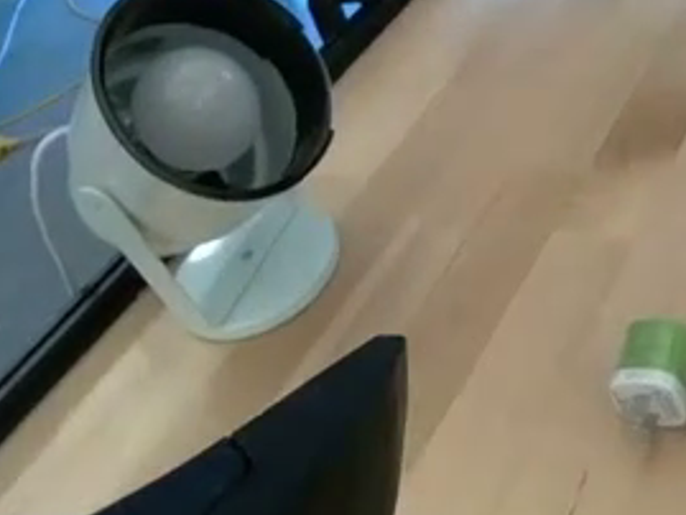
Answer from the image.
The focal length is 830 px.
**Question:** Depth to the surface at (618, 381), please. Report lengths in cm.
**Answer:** around 32 centimetres

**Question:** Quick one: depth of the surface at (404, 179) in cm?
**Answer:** around 52 centimetres

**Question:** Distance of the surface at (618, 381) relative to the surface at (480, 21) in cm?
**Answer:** around 39 centimetres

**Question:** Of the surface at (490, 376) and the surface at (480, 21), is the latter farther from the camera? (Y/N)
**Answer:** Y

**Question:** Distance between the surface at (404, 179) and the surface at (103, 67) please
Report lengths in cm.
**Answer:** around 21 centimetres

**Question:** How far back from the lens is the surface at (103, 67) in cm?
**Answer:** around 36 centimetres

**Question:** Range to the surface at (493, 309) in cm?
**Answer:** around 42 centimetres

